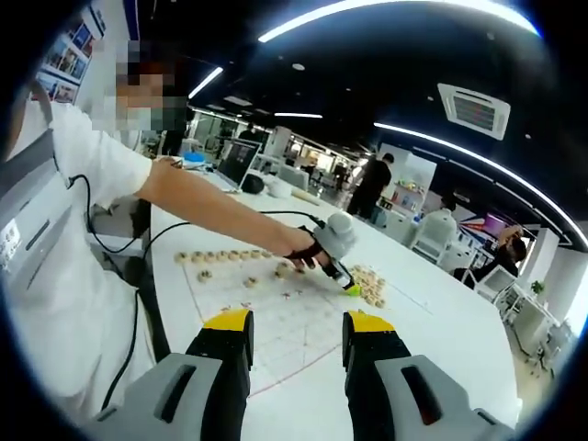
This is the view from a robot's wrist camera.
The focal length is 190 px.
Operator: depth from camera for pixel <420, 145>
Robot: I'd estimate 420.2 cm.
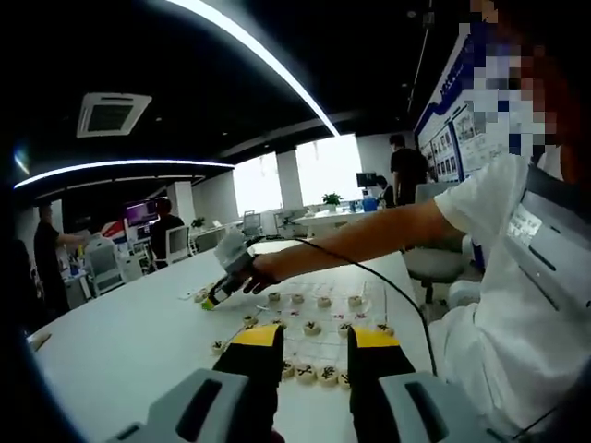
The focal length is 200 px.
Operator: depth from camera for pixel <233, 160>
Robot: I'd estimate 536.2 cm.
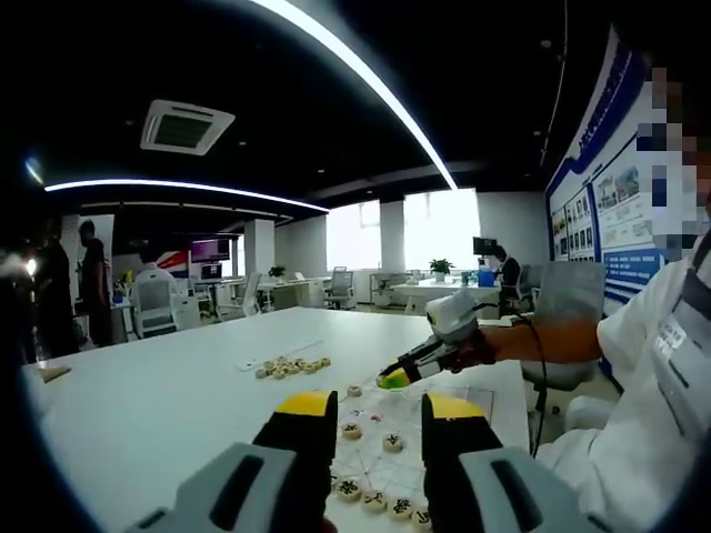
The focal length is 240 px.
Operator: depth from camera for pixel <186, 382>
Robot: I'd estimate 37.0 cm.
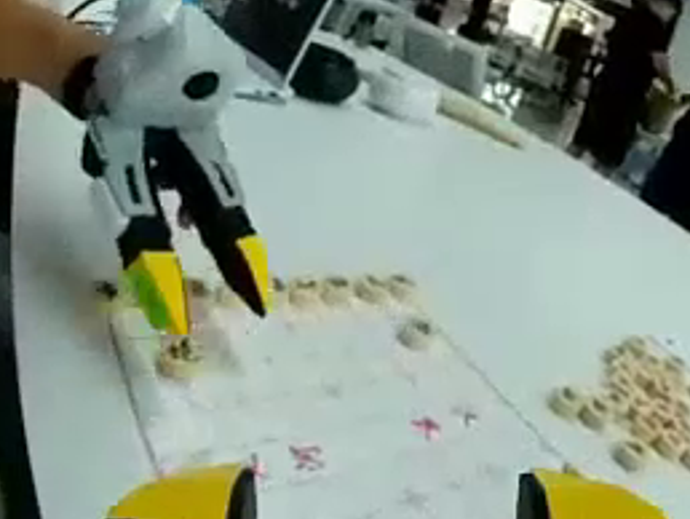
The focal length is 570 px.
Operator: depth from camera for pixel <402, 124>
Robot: I'd estimate 101.1 cm.
